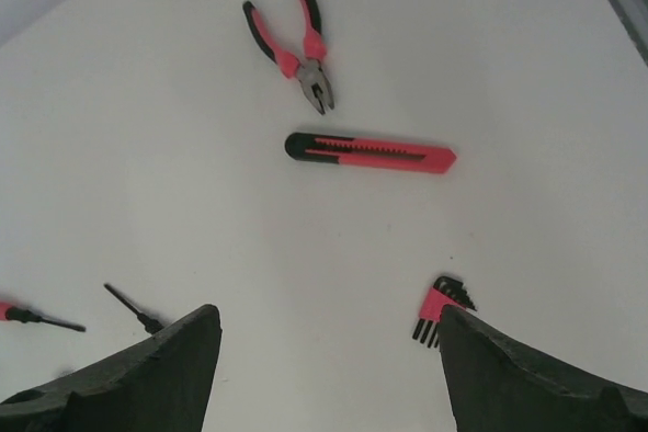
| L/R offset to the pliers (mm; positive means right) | -13 |
